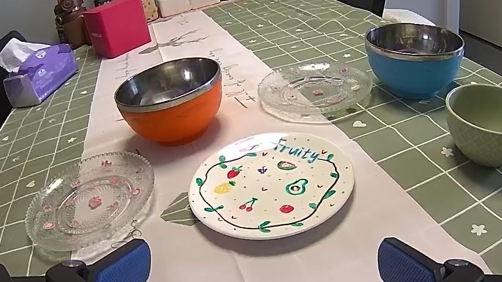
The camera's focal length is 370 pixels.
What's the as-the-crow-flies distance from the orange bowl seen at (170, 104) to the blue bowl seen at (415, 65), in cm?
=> about 26.7 cm
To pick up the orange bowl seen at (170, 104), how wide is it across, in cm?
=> about 11.4 cm
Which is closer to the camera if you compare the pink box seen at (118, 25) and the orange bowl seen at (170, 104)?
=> the orange bowl
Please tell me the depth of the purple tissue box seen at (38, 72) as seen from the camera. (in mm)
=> about 637 mm
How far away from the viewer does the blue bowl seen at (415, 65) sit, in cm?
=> about 38.2 cm
